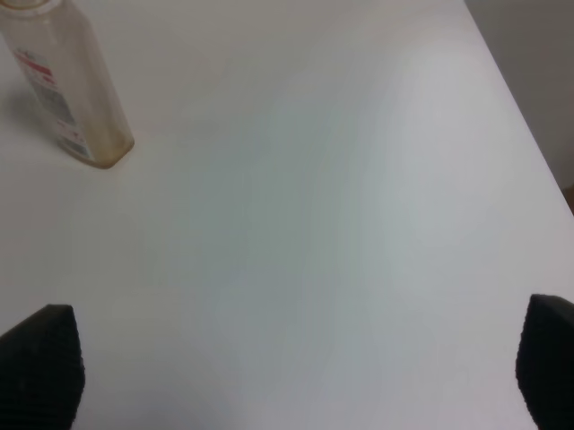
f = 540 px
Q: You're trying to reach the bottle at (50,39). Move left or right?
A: left
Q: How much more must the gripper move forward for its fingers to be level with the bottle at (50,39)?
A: 9.7 inches
